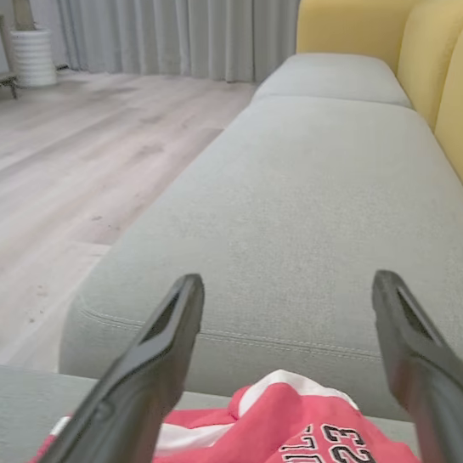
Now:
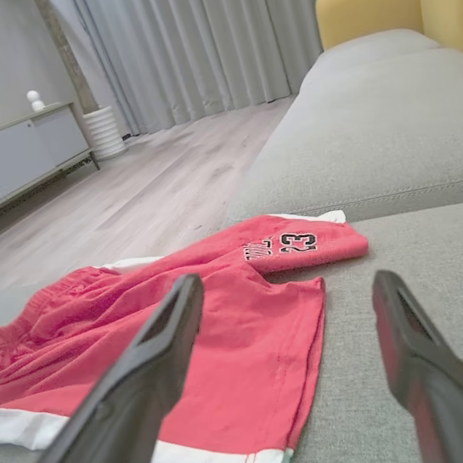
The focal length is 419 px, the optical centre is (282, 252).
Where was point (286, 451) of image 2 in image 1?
out of view
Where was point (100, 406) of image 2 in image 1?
on the gripper
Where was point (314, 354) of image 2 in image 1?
out of view
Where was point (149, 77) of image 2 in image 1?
[104, 11]
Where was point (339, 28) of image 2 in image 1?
[316, 35]
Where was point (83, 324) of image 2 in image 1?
out of view
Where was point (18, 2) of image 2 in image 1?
out of view
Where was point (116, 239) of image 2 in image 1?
out of view
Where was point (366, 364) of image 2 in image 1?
out of view
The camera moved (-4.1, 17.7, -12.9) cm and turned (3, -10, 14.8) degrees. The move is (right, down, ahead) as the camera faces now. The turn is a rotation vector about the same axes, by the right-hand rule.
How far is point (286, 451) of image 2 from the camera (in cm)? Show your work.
Match in image 1: out of view, so can't triangulate
Depth: about 19.5 cm
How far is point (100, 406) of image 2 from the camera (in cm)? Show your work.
Match in image 1: it moves with the camera, so can't triangulate
Depth: about 6.9 cm
